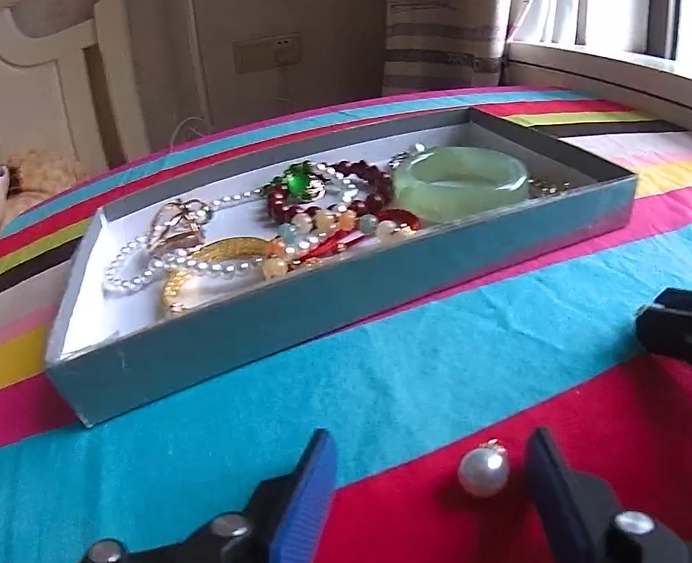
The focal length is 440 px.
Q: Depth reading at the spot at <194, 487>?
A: 0.13 metres
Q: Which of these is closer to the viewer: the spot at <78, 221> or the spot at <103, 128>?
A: the spot at <78, 221>
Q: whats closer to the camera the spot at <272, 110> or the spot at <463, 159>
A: the spot at <463, 159>
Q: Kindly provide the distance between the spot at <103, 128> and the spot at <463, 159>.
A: 1.07 metres
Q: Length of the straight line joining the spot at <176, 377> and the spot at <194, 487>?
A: 0.05 metres
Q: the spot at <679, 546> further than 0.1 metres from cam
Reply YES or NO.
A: NO
